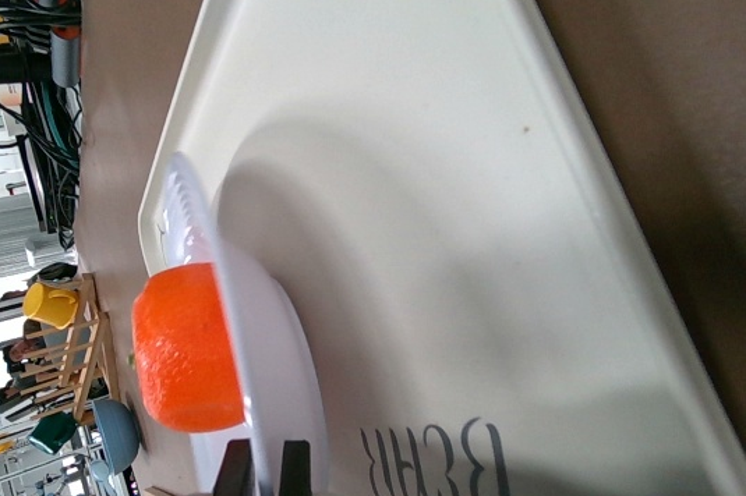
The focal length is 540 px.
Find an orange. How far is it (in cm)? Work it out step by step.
Pixel: (190, 388)
Edges: (166, 270), (198, 431)
Apparent span = √((198 - 166)² + (431 - 270)²) = 164 px
Physical span ≈ 6.8 cm
Distance from the camera = focal length × physical span / apparent span = 540 × 6.8 / 164 = 22.4 cm
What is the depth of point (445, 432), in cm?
16.6
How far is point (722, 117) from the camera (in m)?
0.087
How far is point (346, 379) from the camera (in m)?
0.214
